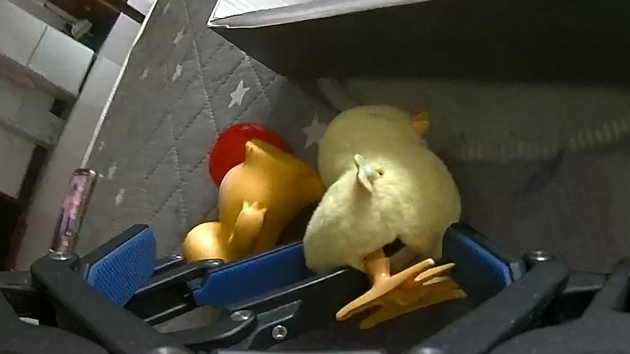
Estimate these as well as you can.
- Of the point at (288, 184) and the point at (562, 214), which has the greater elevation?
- The point at (288, 184).
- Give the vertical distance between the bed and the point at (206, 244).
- 4 centimeters.
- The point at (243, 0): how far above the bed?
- 6 centimeters.
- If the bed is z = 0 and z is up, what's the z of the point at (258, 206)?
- 4 centimeters.
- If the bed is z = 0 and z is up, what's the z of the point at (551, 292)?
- 8 centimeters.
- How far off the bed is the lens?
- 17 centimeters.
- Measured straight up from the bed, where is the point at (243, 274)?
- 5 centimeters.
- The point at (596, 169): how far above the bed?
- 0 centimeters.
